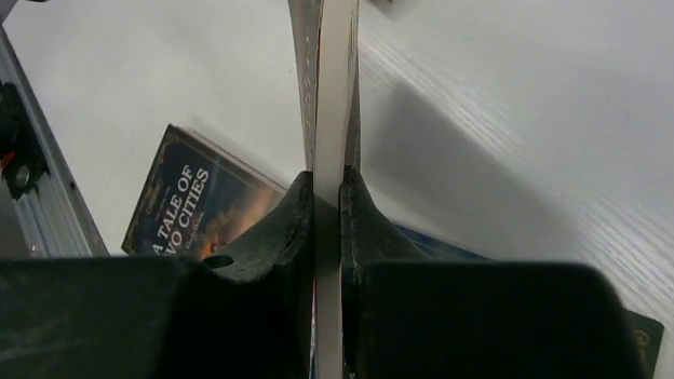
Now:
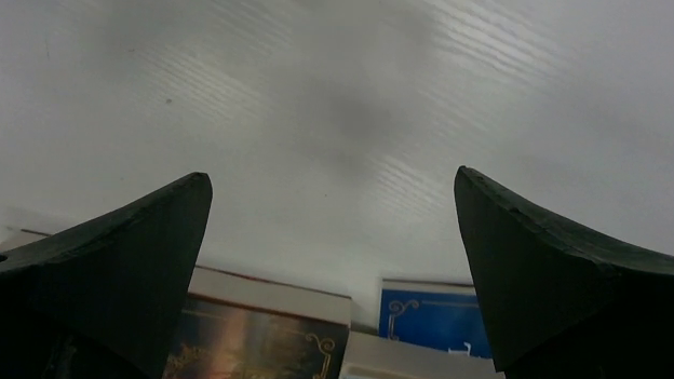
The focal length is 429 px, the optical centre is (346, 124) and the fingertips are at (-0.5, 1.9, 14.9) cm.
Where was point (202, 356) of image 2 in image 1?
[237, 217]
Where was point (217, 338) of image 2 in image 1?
[250, 205]
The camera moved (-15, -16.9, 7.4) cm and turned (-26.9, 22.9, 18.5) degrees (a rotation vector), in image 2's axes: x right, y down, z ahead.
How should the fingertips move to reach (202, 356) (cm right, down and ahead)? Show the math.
Same point in image 1: (237, 217)
Lens distortion: small
With the camera's turn undone = (237, 217) rotated by (26.9, -22.9, -18.5) degrees = (34, 79)
Parallax in y = 79 - 356 = -277 px
Pixels from centre = 79 - 124 = -45 px
Depth = (focal length * move down - pixels from centre * move ahead) / parallax = (429 * (-16.9) - (-45) * 7.4) / (-277) = (-7250.1 - (-333)) / (-277) = -6917.1 / (-277) = 25.0 cm
Right of the camera ~ -8.5 cm
Down from the camera ~ 13.8 cm
From the fingertips = (right, down, depth) - fingertips = (-8.5, 13.8, 25.0) - (-0.5, 1.9, 14.9) = (-8.0, 11.9, 10.1) cm
Is that point where the fingertips would close? no
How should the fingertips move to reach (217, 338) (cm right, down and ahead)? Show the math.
Same point in image 1: (250, 205)
Lens distortion: small
With the camera's turn undone = (250, 205) rotated by (26.9, -22.9, -18.5) degrees = (43, 61)
Parallax in y = 61 - 338 = -277 px
Pixels from centre = 61 - 124 = -63 px
Depth = (focal length * move down - pixels from centre * move ahead) / parallax = (429 * (-16.9) - (-63) * 7.4) / (-277) = (-7250.1 - (-466.2)) / (-277) = -6783.9 / (-277) = 24.5 cm
Right of the camera ~ -7.5 cm
Down from the camera ~ 12.4 cm
From the fingertips = (right, down, depth) - fingertips = (-7.5, 12.4, 24.5) - (-0.5, 1.9, 14.9) = (-7.0, 10.5, 9.6) cm
Is that point where the fingertips would close? no
